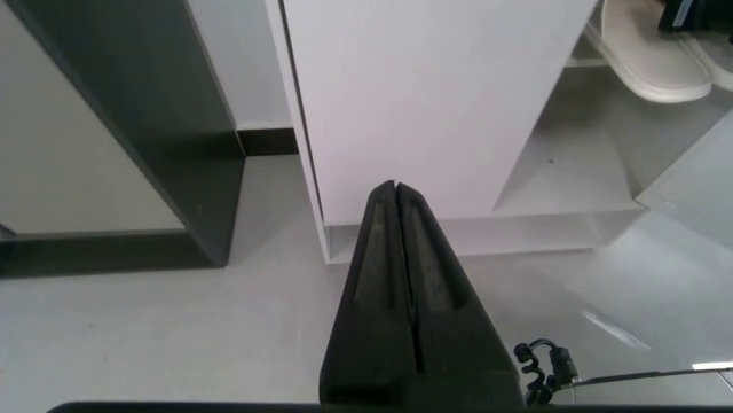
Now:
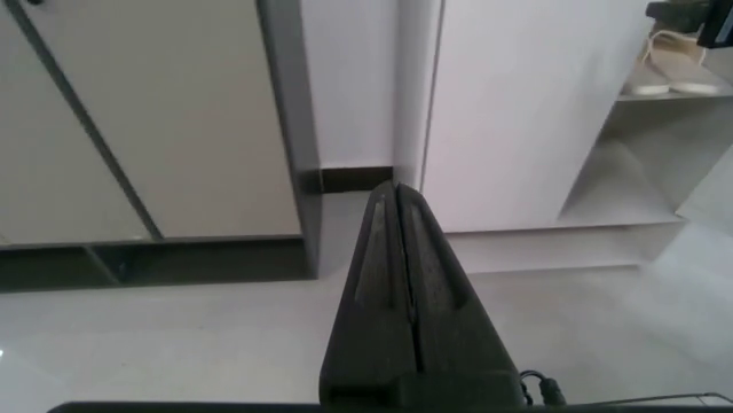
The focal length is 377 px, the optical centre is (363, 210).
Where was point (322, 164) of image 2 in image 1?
[237, 125]
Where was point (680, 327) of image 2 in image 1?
[624, 323]
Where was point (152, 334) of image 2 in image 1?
[35, 333]
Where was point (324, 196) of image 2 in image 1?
[246, 160]
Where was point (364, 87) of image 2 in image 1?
[268, 33]
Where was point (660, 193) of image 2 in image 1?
[623, 172]
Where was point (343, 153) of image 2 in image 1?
[259, 112]
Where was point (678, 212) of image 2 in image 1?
[638, 199]
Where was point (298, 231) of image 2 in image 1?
[178, 223]
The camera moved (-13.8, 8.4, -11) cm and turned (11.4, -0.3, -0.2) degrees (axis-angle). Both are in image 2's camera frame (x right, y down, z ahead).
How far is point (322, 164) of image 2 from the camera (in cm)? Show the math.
Match in image 1: (237, 125)
Lens distortion: small
Corrected for the turn = (237, 125) rotated by (-11.4, 0.3, 0.2) degrees = (242, 201)
Shift in x = 242 - 322 = -80 px
Pixels from centre = 242 - 363 = -121 px
Depth = (focal length × move right - pixels from centre × move ahead) / shift = (377 × (-13.8) - (-121) × (-11)) / (-80) = (-5202.6 - 1331) / (-80) = -6533.6 / (-80) = 81.7 cm
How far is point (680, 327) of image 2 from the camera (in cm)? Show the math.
Match in image 1: (624, 323)
Lens distortion: small
Corrected for the turn = (624, 323) rotated by (-11.4, 0.3, 0.2) degrees = (649, 413)
Shift in y = 413 - 327 = 86 px
Pixels from centre = 413 - 210 = 203 px
Depth = (focal length × move down - pixels from centre × move ahead) / shift = (377 × 8.4 - 203 × (-11)) / 86 = (3166.8 - (-2233)) / 86 = 5399.8 / 86 = 62.8 cm
